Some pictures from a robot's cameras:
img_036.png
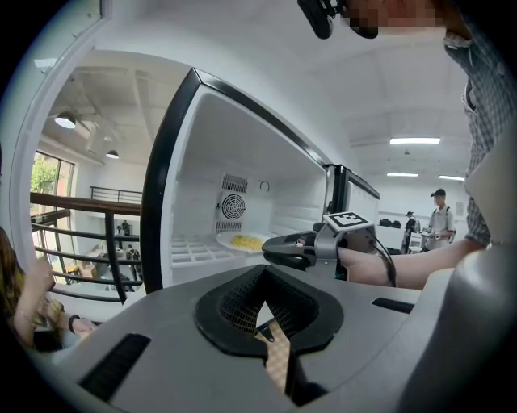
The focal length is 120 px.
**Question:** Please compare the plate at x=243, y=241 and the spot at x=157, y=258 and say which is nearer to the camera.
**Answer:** spot at x=157, y=258

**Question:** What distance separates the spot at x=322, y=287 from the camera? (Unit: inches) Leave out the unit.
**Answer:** 2.4

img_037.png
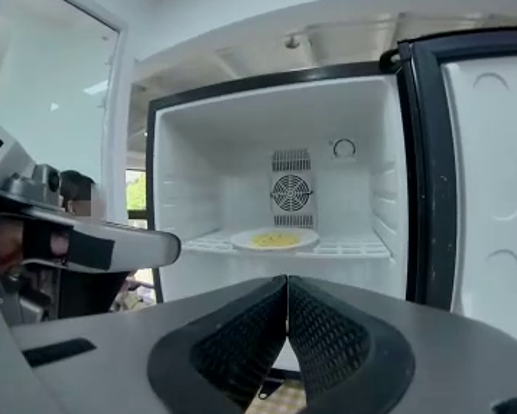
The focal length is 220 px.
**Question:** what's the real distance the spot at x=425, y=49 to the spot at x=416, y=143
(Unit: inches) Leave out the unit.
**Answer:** 4.0

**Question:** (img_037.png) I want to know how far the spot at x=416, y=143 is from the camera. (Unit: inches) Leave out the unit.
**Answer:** 7.0

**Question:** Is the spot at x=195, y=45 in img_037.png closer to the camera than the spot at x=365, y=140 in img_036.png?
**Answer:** yes

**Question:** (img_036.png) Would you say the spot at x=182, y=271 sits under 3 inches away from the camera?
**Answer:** no

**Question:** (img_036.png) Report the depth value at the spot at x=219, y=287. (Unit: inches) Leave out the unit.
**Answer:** 2.6

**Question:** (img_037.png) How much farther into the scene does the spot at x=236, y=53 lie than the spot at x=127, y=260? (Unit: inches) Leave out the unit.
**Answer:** 106.5

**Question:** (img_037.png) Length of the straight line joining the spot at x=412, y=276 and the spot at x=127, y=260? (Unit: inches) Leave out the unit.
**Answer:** 10.9

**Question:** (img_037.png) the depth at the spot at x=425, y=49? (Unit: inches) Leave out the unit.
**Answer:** 5.7

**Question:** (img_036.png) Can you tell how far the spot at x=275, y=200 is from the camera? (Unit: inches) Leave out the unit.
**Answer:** 19.0

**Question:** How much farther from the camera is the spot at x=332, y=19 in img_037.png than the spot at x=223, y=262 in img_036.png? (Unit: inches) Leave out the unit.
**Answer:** 30.6

